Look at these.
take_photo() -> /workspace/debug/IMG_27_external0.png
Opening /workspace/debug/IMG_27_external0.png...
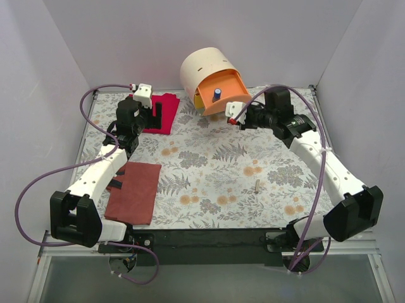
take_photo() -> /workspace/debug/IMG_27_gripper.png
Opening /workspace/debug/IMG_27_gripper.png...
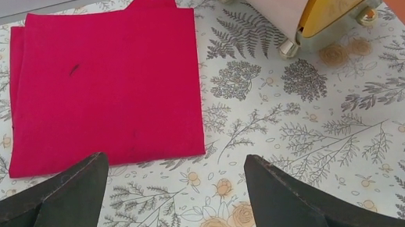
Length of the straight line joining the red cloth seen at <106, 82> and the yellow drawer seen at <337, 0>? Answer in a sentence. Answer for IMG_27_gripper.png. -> A straight line from the red cloth seen at <106, 82> to the yellow drawer seen at <337, 0> would be 27.2 cm long.
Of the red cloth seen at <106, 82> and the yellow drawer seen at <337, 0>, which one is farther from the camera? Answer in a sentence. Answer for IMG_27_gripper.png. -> Given the yellow drawer seen at <337, 0> and the red cloth seen at <106, 82>, the farther one from the lens is the red cloth.
